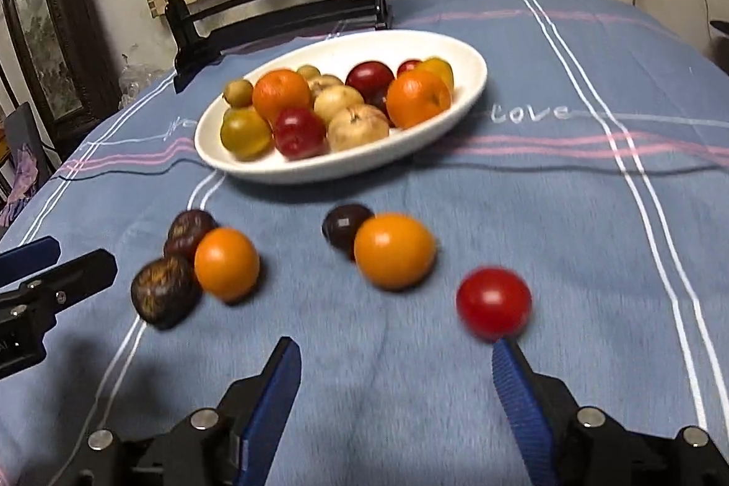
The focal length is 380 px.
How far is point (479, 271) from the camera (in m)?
0.161
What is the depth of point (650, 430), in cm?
11.6
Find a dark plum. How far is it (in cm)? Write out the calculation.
Pixel: (345, 224)
Opposite edges: (334, 248), (354, 203)
Apparent span = sqrt((354 - 334)^2 + (248 - 203)^2) = 49 px
Real span: about 2.6 cm
Distance from the camera = focal length * real span / apparent span = 380 * 2.6 / 49 = 20.2 cm
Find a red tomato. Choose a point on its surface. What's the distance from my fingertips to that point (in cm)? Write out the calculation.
Where the fingertips would meet: pixel (401, 352), depth: about 12.9 cm
Red tomato: pixel (492, 303), depth: about 14.8 cm
Ahead = object depth - fingertip depth = 14.8 - 12.9 = 1.9 cm
Right of the fingertips: about 3.6 cm
Down from the fingertips: about -1.4 cm
Total distance = sqrt(ahead^2 + right^2 + down^2) = sqrt(1.9^2 + 3.6^2 + (-1.4)^2) = 4.3 cm
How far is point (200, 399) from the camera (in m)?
0.159
